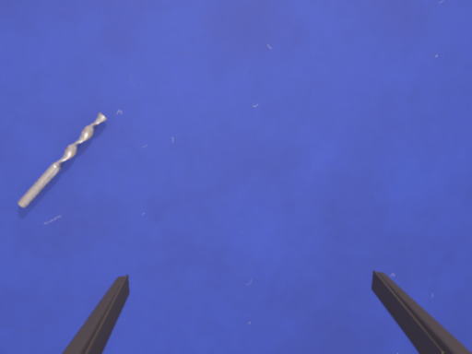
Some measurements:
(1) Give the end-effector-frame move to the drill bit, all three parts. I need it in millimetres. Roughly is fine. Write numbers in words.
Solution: Left one hundred eleven millimetres, then up twenty millimetres, then forward one hundred ten millimetres
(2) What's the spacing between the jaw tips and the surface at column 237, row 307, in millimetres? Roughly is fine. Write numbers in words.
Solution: One hundred forty-five millimetres
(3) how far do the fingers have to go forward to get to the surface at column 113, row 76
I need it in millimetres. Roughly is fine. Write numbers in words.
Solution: One hundred sixteen millimetres
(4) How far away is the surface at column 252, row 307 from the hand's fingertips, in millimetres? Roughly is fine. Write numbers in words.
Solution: One hundred forty-six millimetres
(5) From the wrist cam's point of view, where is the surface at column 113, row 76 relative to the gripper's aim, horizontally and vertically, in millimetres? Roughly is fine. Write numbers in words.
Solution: Left seventy-six millimetres, then up seventy-three millimetres
